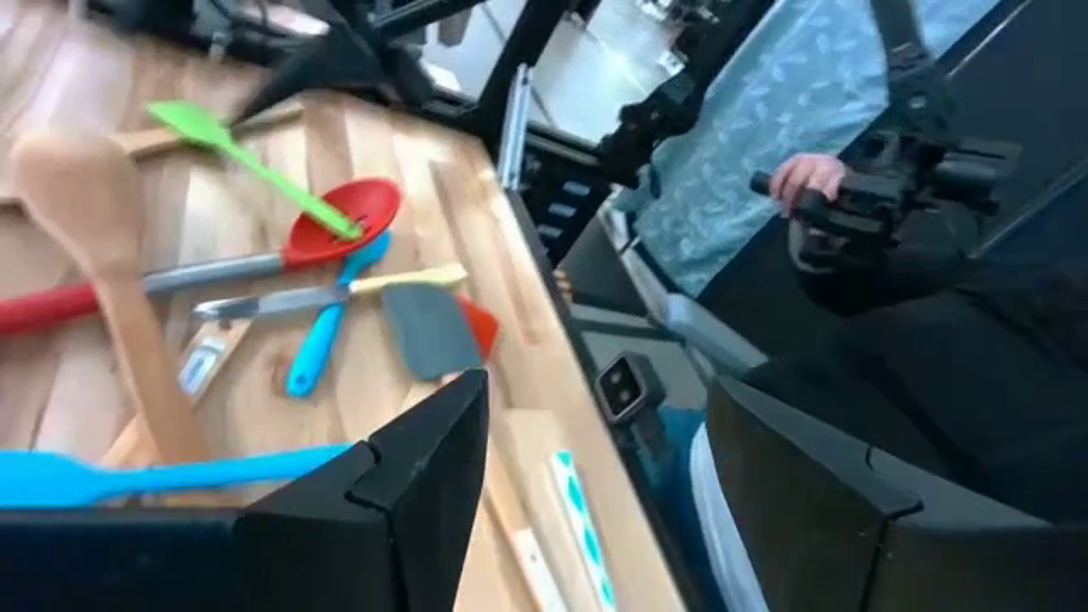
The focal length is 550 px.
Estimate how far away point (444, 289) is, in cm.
45.1
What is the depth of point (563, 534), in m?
0.37
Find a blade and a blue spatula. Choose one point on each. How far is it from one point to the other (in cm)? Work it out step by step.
Blade: pixel (281, 303), depth ≈ 37.5 cm
Blue spatula: pixel (46, 481), depth ≈ 23.1 cm
Offset across the image ≈ 8.3 cm
Depth offset = 37.5 - 23.1 = 14.4 cm
Distance = sqrt(offset across the image^2 + depth offset^2) = sqrt(8.3^2 + 14.4^2) = 16.6 cm
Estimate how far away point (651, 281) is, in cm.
286.9
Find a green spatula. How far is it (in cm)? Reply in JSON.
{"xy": [179, 113], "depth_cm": 45.7}
